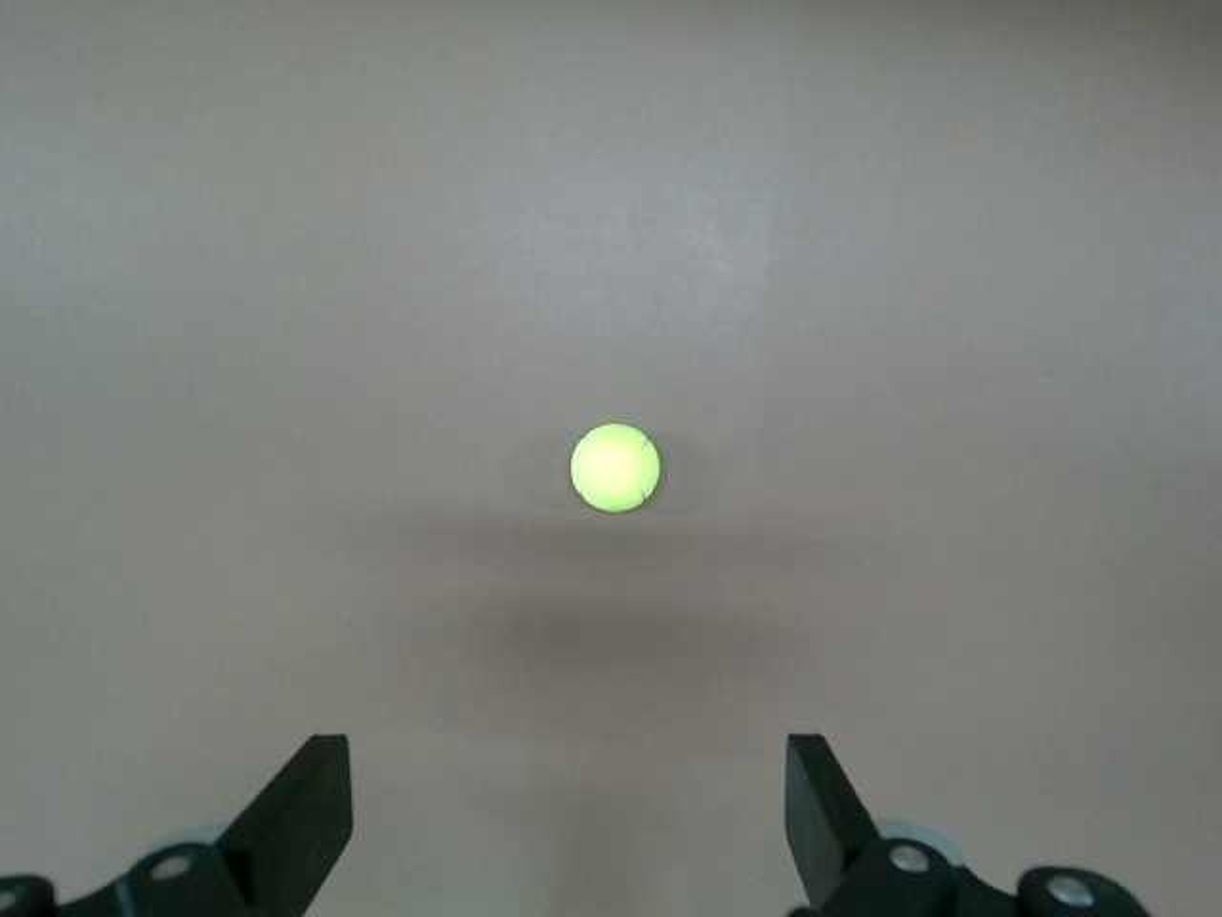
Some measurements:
What's the depth of the tennis ball located at x=617, y=467 in this frame, in millimeters? A rough figure will do. Format: JSON
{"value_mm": 537}

Hey, how wide's the tennis ball located at x=617, y=467, in millimeters? A rough figure will do. Format: JSON
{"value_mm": 65}

